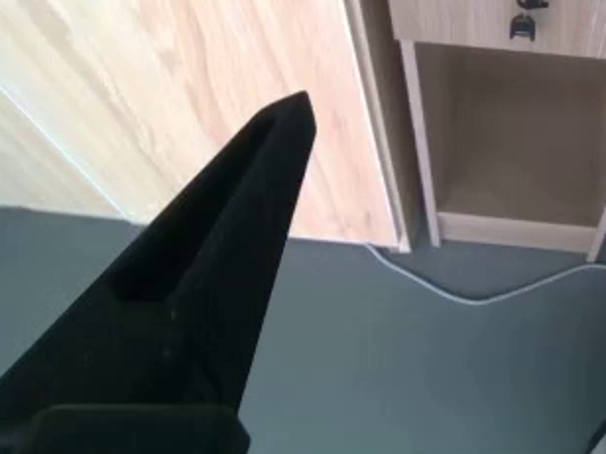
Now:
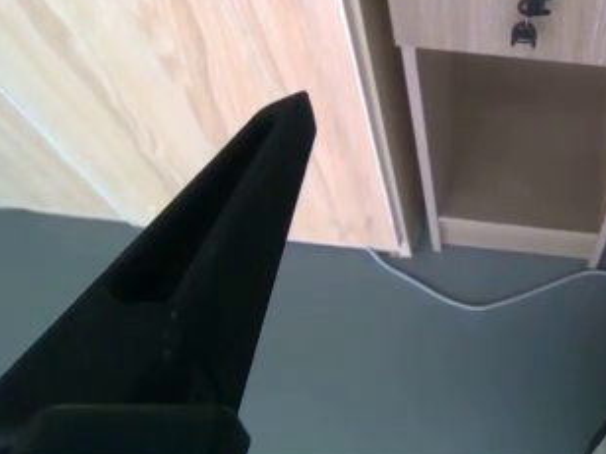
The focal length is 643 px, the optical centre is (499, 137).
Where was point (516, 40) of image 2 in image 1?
[515, 33]
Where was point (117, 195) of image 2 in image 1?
[116, 193]
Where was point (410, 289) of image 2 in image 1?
[409, 285]
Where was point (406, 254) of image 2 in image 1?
[405, 249]
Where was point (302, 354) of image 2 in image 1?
[302, 350]
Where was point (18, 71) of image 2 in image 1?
[18, 68]
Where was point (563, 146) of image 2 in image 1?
[561, 141]
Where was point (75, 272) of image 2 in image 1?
[75, 270]
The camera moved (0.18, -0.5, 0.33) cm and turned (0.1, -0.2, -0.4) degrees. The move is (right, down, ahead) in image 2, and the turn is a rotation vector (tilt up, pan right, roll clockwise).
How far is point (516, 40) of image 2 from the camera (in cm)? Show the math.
Match in image 1: (515, 33)
Lens distortion: small
Corrected for the turn = (515, 33) rotated by (-0.1, 0.2, 0.4) degrees = (518, 34)
Shift in y = 34 - 40 = -6 px, too small to triangulate
Estimated depth: about 51.1 cm
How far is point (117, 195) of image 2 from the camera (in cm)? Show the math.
Match in image 1: (116, 193)
Lens distortion: small
Corrected for the turn = (116, 193) rotated by (-0.1, 0.2, 0.4) degrees = (119, 191)
Shift in y = 191 - 195 = -4 px, too small to triangulate
Estimated depth: about 81.1 cm
